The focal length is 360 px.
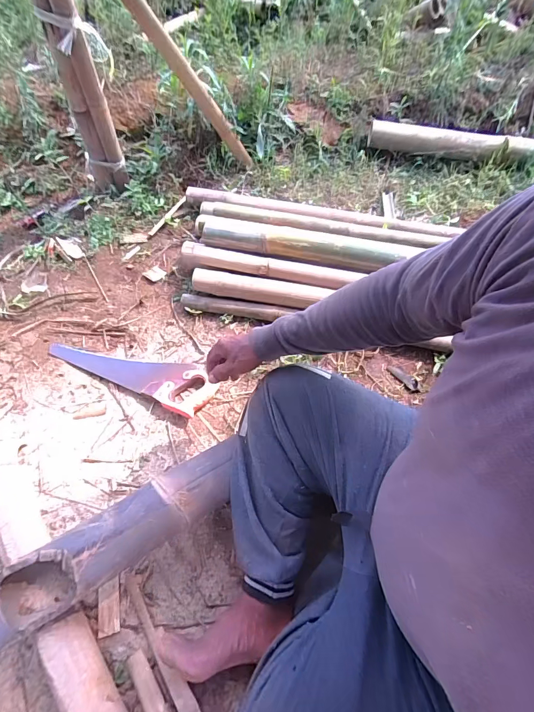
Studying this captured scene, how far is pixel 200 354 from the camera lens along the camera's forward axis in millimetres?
935

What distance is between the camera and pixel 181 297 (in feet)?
3.269

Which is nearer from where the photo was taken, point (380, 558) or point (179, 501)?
point (380, 558)

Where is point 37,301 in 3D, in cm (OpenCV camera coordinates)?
(-67.1, -16.1, 105.7)

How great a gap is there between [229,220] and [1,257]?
77.4 centimetres

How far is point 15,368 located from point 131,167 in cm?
79.9

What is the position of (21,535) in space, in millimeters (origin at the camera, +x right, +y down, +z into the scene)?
(-479, 349, 703)

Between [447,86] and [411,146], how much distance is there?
33.6 cm

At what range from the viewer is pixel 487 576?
0.695 feet

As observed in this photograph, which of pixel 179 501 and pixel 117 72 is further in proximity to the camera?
pixel 117 72

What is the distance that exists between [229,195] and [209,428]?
2.684 ft

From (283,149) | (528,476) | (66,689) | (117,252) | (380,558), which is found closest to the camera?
(528,476)

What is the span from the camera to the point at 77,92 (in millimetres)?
1041

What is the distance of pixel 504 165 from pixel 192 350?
134.4cm

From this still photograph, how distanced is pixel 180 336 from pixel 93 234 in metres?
0.532

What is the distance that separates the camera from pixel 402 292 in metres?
0.398

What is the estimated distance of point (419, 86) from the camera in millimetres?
1505

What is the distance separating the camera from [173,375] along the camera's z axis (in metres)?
0.871

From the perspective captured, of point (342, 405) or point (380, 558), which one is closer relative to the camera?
point (380, 558)

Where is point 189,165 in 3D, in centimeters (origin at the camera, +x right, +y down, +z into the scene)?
(-29.4, -71.8, 136.3)

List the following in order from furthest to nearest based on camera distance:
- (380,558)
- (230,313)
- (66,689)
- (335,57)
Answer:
(335,57), (230,313), (66,689), (380,558)

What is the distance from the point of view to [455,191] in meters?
1.341

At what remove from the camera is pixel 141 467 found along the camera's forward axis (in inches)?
30.45
